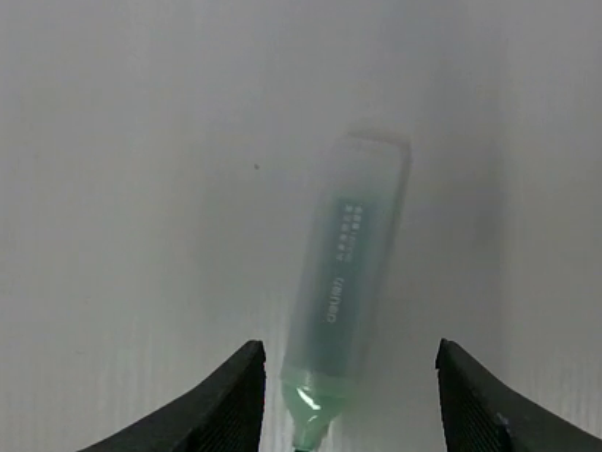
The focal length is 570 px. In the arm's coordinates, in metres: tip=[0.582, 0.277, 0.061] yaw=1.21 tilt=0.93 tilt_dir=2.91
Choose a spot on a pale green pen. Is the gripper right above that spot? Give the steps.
Pale green pen: at (367, 164)
Going straight down, the gripper lands at: (371, 346)
Gap right in the picture: about 0.000 m
Gap up in the picture: about 0.059 m
Picture right, in the arm's axes = (cos(yaw), sin(yaw)) = (cos(1.21), sin(1.21)) = (0.353, 0.936)
Picture up, in the arm's axes = (-sin(yaw), cos(yaw)) = (-0.936, 0.353)
Move = gap right * picture right + gap up * picture up = 0.000 * (0.353, 0.936) + 0.059 * (-0.936, 0.353) = (-0.055, 0.021) m
Target = tip + move = (0.582, 0.277) + (-0.055, 0.021) = (0.527, 0.298) m
Length of the move = sqrt((-0.055)^2 + 0.021^2) = 0.059 m
Lined up (within 0.02 m)? 0.059 >= 0.02, so no
